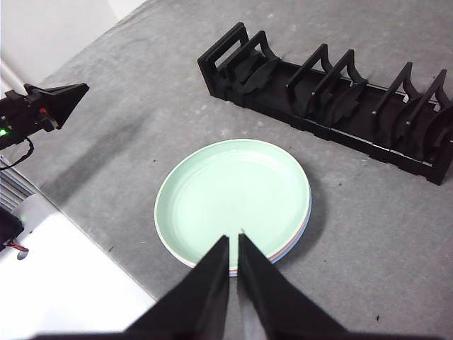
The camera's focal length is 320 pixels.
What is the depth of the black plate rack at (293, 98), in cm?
45.2
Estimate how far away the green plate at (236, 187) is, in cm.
40.9
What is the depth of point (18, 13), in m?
1.24
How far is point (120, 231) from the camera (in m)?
0.47
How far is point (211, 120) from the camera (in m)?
0.56
